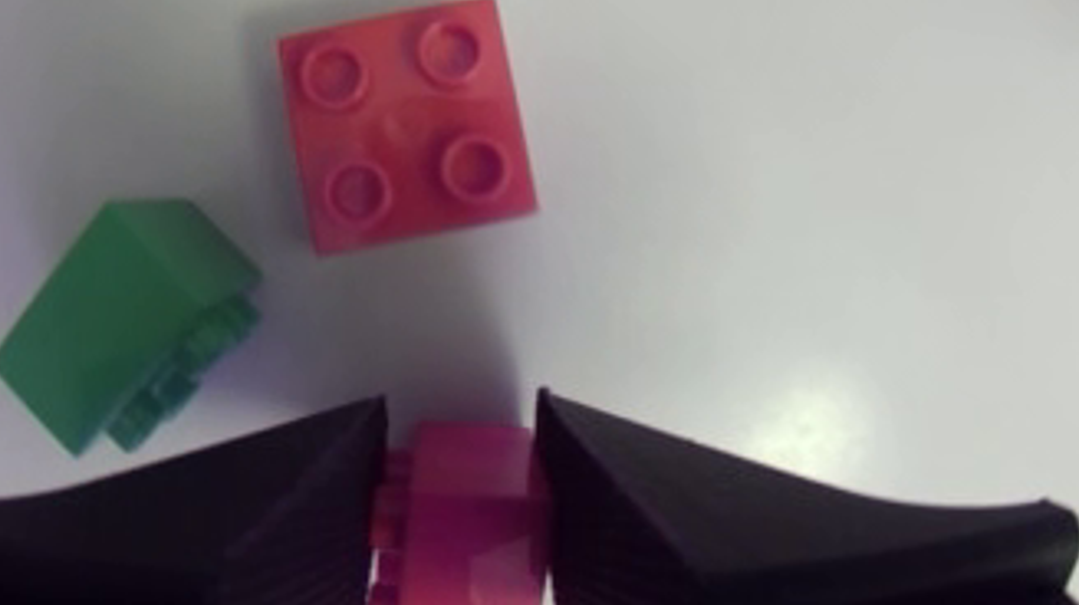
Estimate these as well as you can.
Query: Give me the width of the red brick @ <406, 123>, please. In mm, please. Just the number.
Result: 31
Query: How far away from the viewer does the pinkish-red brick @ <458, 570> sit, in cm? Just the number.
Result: 8.8
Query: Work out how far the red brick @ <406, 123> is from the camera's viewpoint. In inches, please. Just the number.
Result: 4.0
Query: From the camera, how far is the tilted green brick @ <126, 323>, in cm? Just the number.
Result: 9.0
